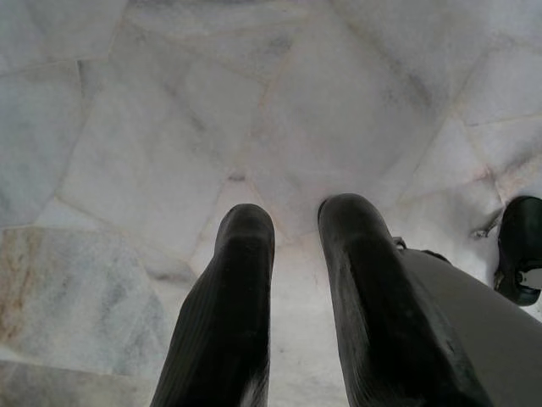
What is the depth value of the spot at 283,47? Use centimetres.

Somewhere near 64.1cm.

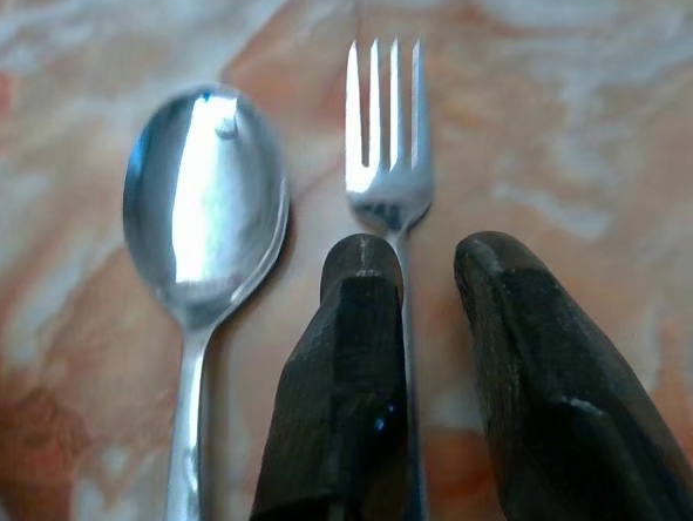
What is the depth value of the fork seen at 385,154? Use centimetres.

Somewhere near 13.2cm.

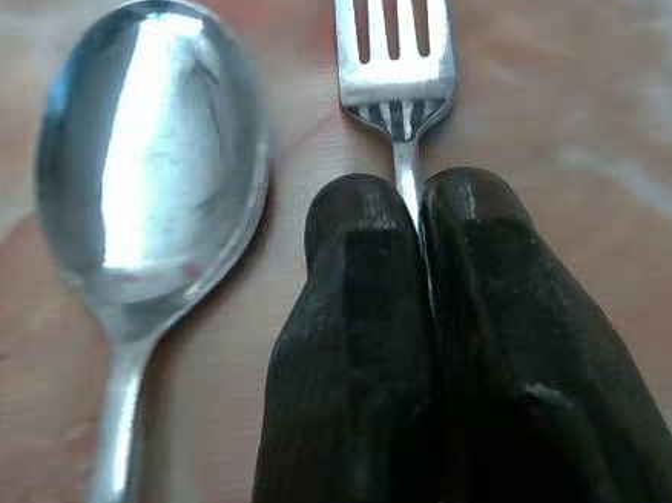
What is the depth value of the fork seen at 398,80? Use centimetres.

Somewhere near 12.5cm.

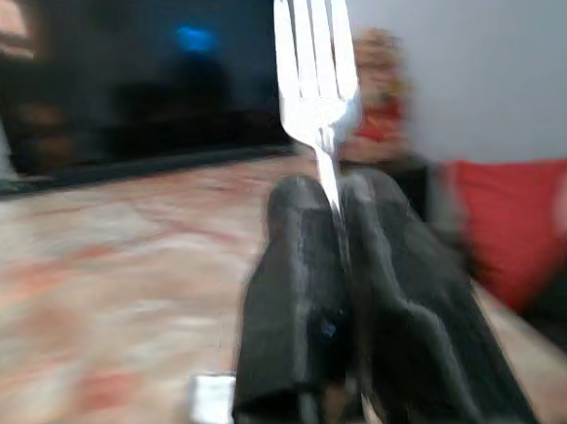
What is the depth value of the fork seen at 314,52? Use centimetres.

Somewhere near 12.3cm.

